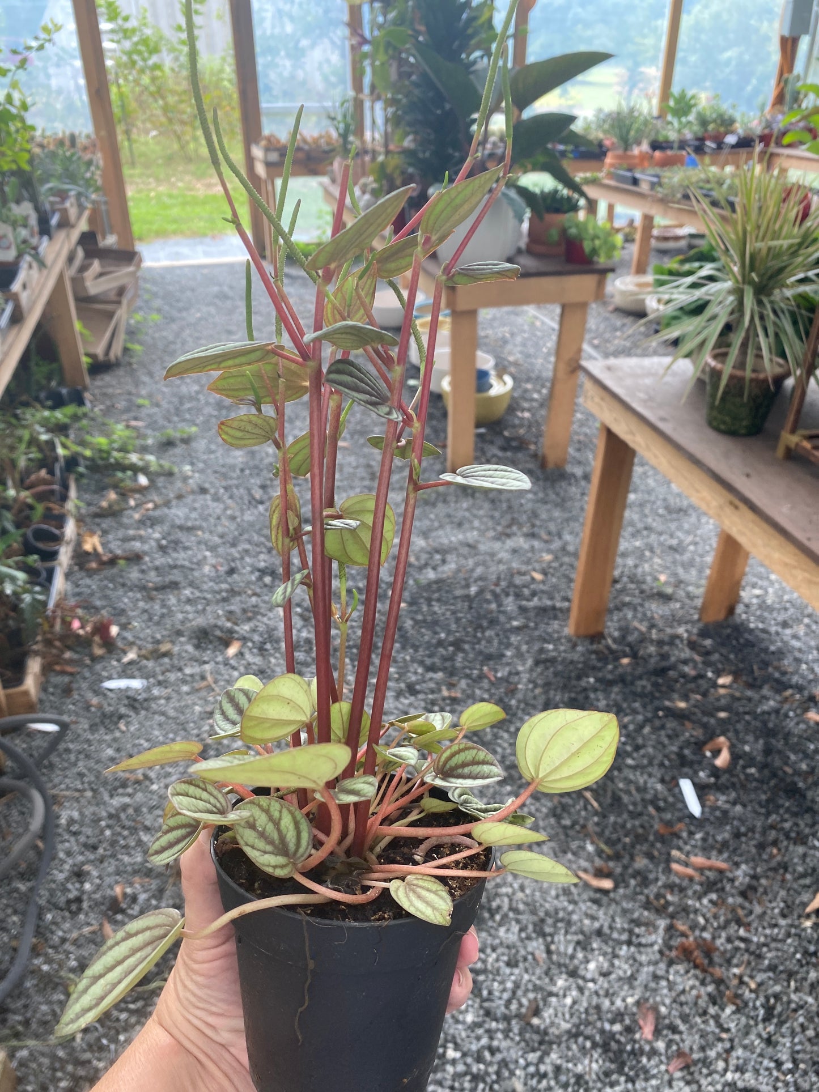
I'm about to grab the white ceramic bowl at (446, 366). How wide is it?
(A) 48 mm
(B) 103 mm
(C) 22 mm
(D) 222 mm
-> D
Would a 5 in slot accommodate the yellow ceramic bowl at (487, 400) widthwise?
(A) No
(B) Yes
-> A
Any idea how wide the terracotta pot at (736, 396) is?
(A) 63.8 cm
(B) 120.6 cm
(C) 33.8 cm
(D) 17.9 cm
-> D
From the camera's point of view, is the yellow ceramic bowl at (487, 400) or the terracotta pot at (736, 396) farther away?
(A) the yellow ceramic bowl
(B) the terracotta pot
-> A
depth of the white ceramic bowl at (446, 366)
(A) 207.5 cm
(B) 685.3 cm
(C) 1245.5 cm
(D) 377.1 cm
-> D
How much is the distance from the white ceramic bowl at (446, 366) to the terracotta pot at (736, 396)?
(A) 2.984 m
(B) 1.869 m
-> B
